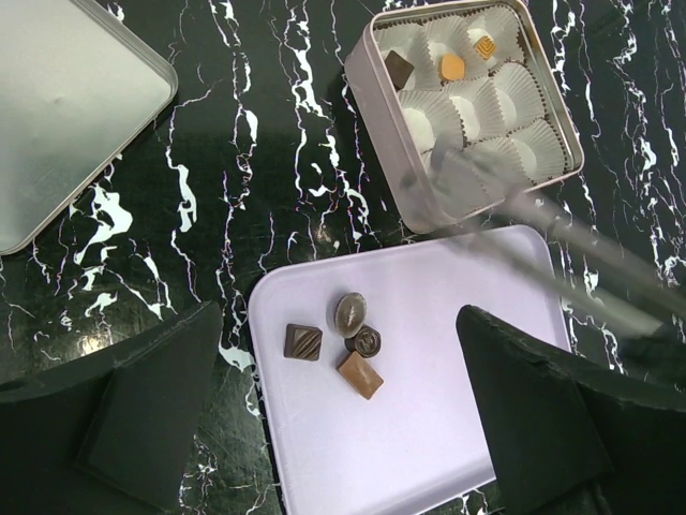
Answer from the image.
(1) Robot, how far forward along the gripper's axis is the square tin located at column 375, row 118 from your fingertips, in centimetres? Format: JSON
Solution: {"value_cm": 24.9}
(2) If the hand keeps moving straight where it points, how far until the fingertips are level with the lavender tray located at column 429, row 429, in centimetres? Format: JSON
Solution: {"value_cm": 4.3}
(3) Tell me the sideways offset of the square tin located at column 375, row 118 relative to the end effector. I need it in centimetres. Format: JSON Positive means right.
Solution: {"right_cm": 2.7}
(4) In order to align with the lavender tray located at column 429, row 429, should the arm translate left or right? Format: JSON
Solution: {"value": "right"}
